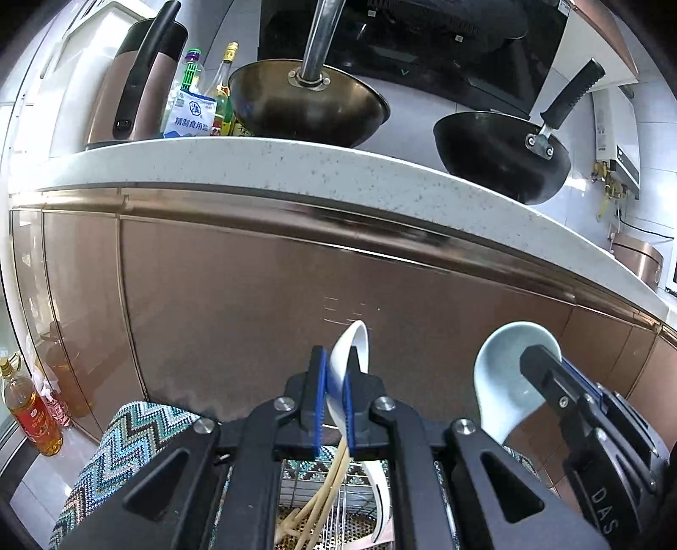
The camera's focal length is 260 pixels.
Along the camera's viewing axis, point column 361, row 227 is 21.0 centimetres out.
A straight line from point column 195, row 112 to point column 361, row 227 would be 46.0 centimetres long.
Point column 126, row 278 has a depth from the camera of 23.4 centimetres.
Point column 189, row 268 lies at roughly 22.8 centimetres from the camera.
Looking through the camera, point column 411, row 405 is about 27.6 centimetres away.
